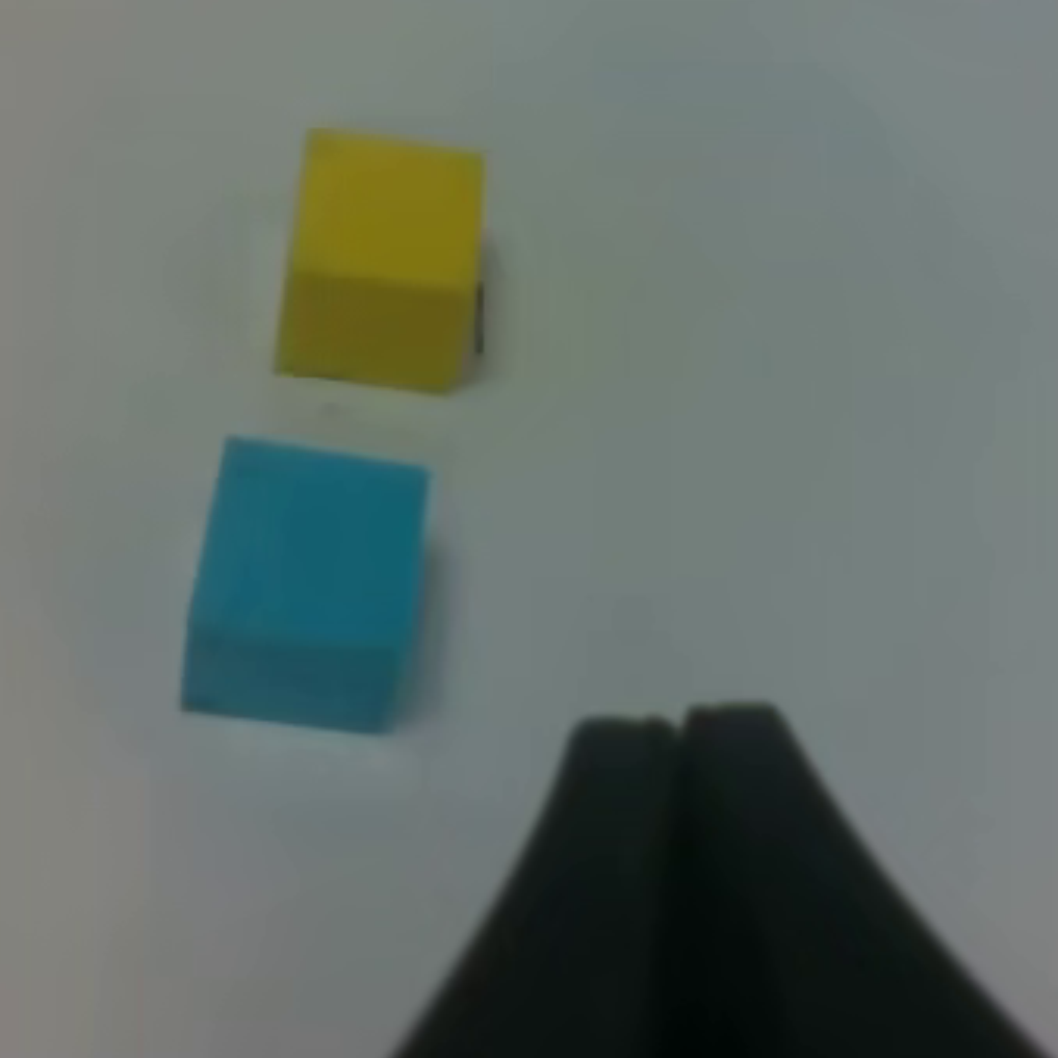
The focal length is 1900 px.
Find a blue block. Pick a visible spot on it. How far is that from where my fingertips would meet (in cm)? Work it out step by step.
Where the fingertips would meet: at (638, 804), depth ≈ 12.0 cm
Blue block: at (304, 600), depth ≈ 34.9 cm
Forward = object depth − fingertip depth = 34.9 − 12.0 = 22.9 cm
Right of the fingertips ≈ -5.7 cm
Down from the fingertips ≈ 2.0 cm
Distance = √(forward² + right² + down²) = √(22.9² + (-5.7)² + 2.0²) = 23.7 cm
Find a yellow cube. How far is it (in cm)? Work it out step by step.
Pixel: (388, 216)
Opposite edges: (369, 381), (399, 142)
Size in the image = √((399 − 369)² + (381 − 142)²) = 241 px
Real size ≈ 5.3 cm
Depth = focal length × real size ÷ size in the image = 1900 × 5.3 ÷ 241 = 41.8 cm
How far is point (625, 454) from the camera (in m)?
0.430
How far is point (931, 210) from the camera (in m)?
0.500
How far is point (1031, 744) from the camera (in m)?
0.408
